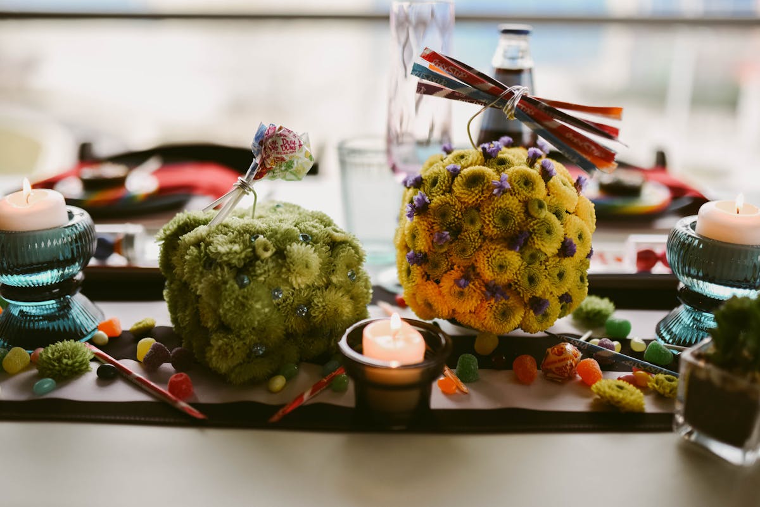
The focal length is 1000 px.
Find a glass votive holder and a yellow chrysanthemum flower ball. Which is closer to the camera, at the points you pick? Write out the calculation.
Glass votive holder: at (394, 381), depth ≈ 63.0 cm
Yellow chrysanthemum flower ball: at (493, 240), depth ≈ 70.2 cm
Compare the depths: 63.0 < 70.2
Closer: glass votive holder
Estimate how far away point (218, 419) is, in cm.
65.4
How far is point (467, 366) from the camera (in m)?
0.69
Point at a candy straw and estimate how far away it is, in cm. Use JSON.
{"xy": [614, 355], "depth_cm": 71.5}
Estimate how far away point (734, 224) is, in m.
0.69
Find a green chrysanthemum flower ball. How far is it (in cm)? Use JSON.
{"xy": [261, 288], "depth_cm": 67.4}
